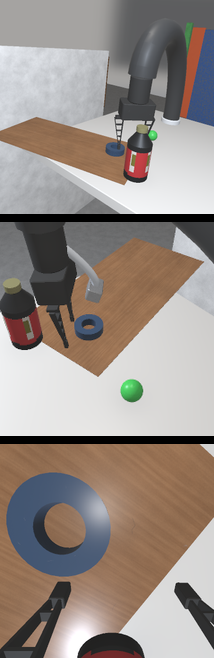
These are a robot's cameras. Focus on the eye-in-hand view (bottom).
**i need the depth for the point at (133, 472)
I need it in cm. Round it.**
11 cm

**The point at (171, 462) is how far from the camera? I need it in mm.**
110 mm

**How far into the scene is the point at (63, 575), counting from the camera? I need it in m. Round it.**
0.11 m

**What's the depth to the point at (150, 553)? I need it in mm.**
126 mm

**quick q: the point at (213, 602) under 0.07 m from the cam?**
nope

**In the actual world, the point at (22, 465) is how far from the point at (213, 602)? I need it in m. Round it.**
0.18 m

